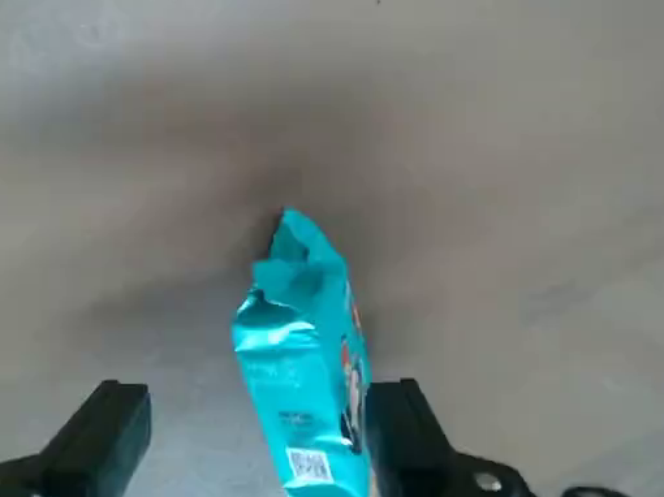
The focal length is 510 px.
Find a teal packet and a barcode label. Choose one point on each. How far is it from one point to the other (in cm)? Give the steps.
Teal packet: pixel (296, 329), depth ≈ 15.8 cm
Barcode label: pixel (310, 466), depth ≈ 18.2 cm
Difference in the image plane ≈ 5.5 cm
Depth difference = 18.2 - 15.8 = 2.4 cm
Straight-line distance = √(difference in the image plane² + depth difference²) = √(5.5² + 2.4²) = 6.0 cm
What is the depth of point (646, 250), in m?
0.238
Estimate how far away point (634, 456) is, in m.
0.282
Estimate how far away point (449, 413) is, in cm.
24.4
